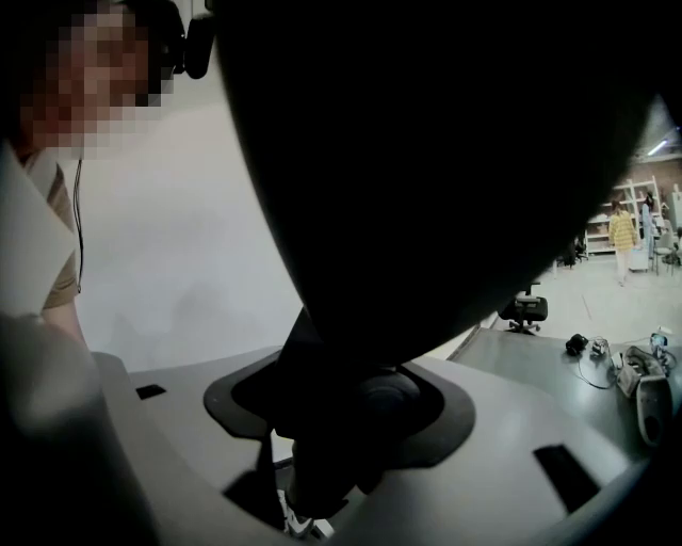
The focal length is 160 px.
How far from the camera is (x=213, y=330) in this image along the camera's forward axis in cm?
52.4

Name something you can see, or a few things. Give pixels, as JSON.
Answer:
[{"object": "nozzle", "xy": [425, 161]}]

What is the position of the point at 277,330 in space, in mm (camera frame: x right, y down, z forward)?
(-279, 263, 644)

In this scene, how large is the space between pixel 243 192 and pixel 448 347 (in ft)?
5.690

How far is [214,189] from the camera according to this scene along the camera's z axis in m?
0.543

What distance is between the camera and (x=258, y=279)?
634 millimetres

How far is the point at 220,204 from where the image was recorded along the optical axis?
0.558 meters

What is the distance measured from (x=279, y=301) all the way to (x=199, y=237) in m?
0.429

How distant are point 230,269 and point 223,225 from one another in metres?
0.186

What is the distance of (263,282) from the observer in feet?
2.109

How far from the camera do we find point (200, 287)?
1.689 ft

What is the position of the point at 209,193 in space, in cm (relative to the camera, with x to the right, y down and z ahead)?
(-56.3, -32.1, 53.1)

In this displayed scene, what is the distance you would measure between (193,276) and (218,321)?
206 millimetres

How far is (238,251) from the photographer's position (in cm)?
60.1

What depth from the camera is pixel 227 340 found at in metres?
0.545
